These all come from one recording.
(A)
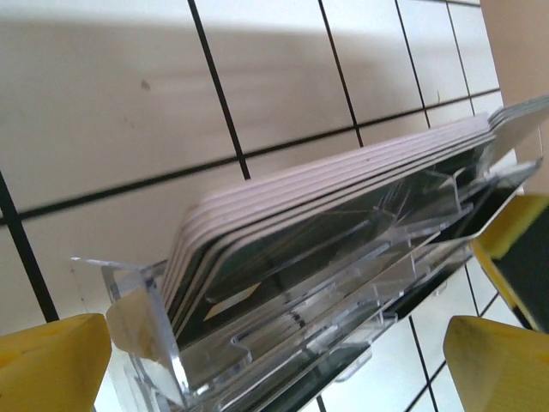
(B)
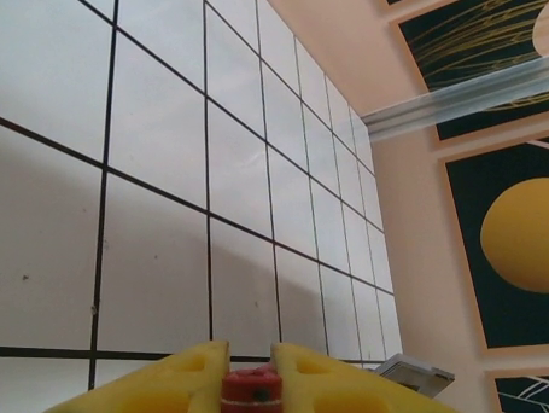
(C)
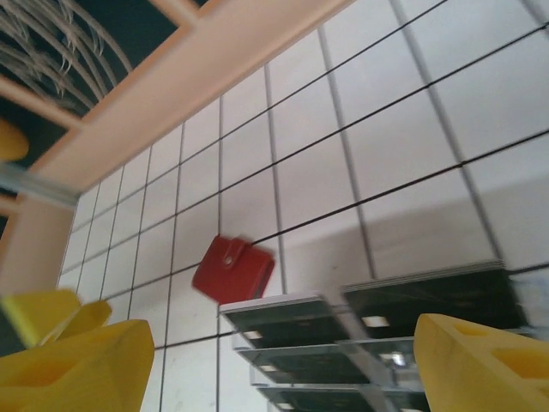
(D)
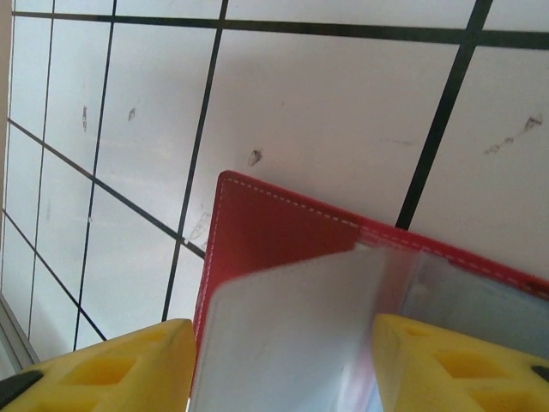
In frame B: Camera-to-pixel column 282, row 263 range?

Around 0.437 m.

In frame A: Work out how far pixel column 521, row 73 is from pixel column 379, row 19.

About 0.278 m apart.

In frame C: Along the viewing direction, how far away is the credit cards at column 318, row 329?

It's 0.223 m away.

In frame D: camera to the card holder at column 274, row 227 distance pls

The depth is 0.124 m.

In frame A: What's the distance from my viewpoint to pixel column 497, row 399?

Pixel column 497, row 399 sits about 0.073 m away.

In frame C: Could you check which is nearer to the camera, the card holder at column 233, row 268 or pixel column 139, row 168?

The card holder at column 233, row 268 is nearer.

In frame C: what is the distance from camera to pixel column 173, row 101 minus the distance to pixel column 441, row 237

Around 0.362 m, I think.

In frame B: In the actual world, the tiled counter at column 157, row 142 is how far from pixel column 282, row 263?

Somewhere around 0.179 m.

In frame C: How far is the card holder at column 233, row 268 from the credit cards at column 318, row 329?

It comes to 0.191 m.

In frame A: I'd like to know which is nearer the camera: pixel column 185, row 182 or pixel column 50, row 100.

pixel column 50, row 100

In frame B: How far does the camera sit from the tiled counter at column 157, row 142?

I'd estimate 0.309 m.

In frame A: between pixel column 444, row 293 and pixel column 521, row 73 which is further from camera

I think pixel column 521, row 73.

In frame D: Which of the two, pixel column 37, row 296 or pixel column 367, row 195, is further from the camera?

Pixel column 37, row 296 is more distant.

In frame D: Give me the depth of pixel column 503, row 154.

Depth: 0.083 m.

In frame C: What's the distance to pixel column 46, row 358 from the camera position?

The camera is 0.071 m from pixel column 46, row 358.

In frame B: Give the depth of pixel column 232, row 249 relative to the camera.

Looks like 0.365 m.

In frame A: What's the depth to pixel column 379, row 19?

Maybe 0.268 m.

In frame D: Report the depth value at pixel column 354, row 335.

The camera is 0.107 m from pixel column 354, row 335.

